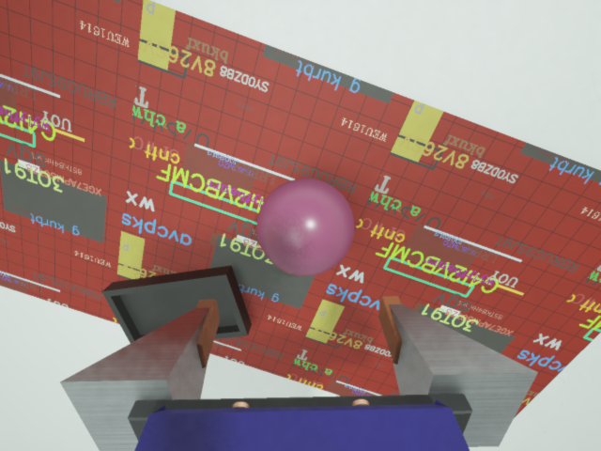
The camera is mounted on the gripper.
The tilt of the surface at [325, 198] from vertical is 26°.
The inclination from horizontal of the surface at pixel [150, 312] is 0°.
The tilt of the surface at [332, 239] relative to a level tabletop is 36°.
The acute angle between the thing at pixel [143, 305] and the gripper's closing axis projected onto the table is 11°.
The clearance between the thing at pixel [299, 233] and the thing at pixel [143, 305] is 4.7 cm.
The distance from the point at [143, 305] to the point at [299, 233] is 16.9 cm.
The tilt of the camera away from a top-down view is 25°.
